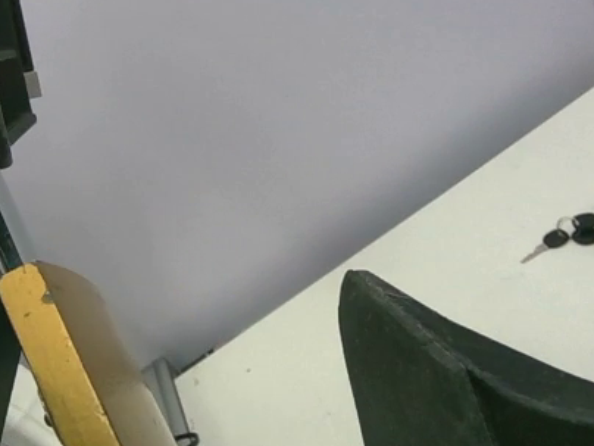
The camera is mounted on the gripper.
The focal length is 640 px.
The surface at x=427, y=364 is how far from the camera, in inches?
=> 3.9
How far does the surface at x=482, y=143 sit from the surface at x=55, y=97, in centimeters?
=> 57.4
